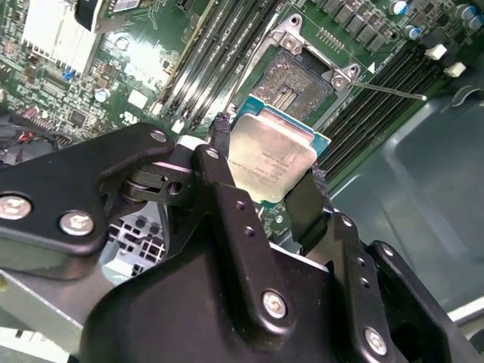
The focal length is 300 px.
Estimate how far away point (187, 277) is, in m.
0.066
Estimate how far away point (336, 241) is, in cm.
10.4
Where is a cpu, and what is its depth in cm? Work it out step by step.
Position in the image: (274, 161)
Edge pixels: (230, 132), (302, 176)
Apparent size = sqrt((302 - 230)^2 + (176 - 132)^2) = 84 px
Real size ≈ 4.2 cm
Distance from the camera = focal length * real size / apparent size = 300 * 4.2 / 84 = 15.0 cm
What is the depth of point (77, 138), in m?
0.263
